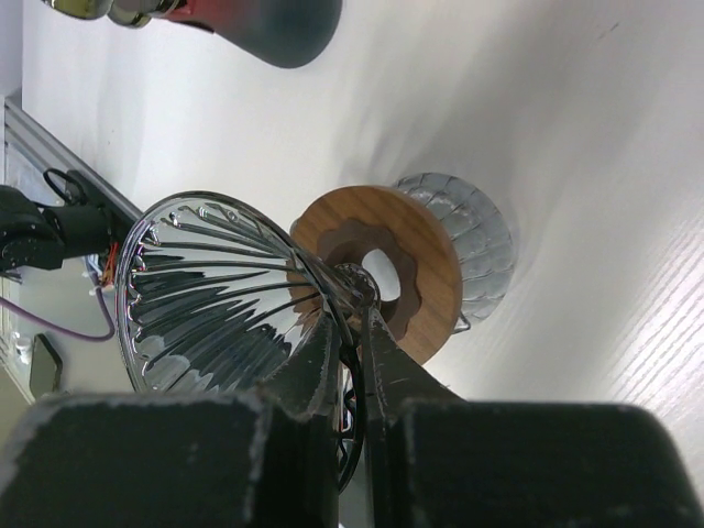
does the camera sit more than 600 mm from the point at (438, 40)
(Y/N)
N
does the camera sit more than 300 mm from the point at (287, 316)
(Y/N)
N
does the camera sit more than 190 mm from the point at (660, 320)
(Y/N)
Y
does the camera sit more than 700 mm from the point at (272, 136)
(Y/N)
N
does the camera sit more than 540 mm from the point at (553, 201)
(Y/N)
N
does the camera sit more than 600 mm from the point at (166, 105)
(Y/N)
N
